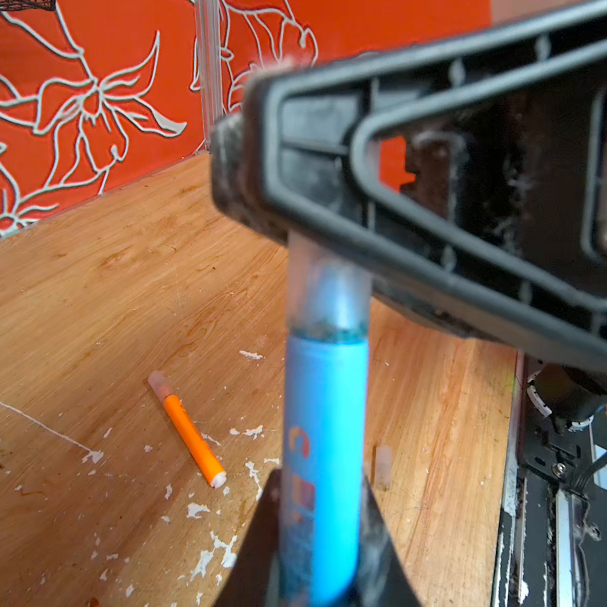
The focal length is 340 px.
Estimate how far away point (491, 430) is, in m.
0.379
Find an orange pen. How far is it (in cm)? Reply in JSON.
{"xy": [188, 434], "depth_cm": 32.3}
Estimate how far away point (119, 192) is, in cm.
62.6
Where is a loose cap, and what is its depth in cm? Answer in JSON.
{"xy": [382, 466], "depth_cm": 33.0}
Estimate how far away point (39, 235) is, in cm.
51.6
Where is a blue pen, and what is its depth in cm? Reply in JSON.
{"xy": [324, 446], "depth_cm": 5.7}
